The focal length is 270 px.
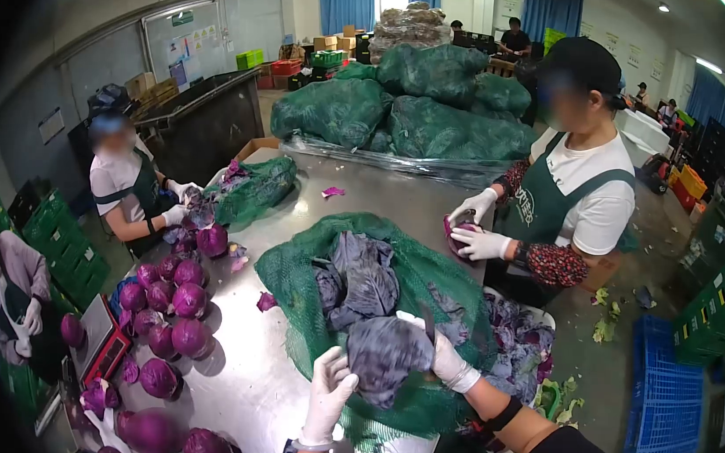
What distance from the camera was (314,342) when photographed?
21.60 inches

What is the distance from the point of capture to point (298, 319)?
1.897 feet

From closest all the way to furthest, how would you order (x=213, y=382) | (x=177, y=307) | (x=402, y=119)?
1. (x=213, y=382)
2. (x=177, y=307)
3. (x=402, y=119)

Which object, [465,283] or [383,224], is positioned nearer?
[465,283]

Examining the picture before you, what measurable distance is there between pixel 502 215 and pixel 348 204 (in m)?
0.626

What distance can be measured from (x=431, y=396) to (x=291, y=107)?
132.4 cm

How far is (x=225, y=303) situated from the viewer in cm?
74.0

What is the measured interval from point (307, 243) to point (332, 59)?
527.7 centimetres

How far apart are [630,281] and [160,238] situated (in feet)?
10.309

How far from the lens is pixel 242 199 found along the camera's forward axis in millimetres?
1011

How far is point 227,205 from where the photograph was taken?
962mm

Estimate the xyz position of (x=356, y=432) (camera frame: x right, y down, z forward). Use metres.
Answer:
(-0.024, 0.458, 0.472)

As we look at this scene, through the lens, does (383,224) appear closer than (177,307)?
No

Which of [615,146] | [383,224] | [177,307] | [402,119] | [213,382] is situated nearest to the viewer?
[615,146]

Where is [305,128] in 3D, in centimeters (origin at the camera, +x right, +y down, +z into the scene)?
(-28.7, -47.8, 124.8)

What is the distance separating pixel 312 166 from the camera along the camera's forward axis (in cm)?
127.6

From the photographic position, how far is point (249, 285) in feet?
2.595

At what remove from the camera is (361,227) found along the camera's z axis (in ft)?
2.725

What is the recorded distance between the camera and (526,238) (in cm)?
67.8

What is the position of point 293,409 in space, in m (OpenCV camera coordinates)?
(-0.172, 0.430, 0.518)

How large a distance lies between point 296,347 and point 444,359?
0.329m

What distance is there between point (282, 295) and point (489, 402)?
1.726 ft

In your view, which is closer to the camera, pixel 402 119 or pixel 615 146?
pixel 615 146
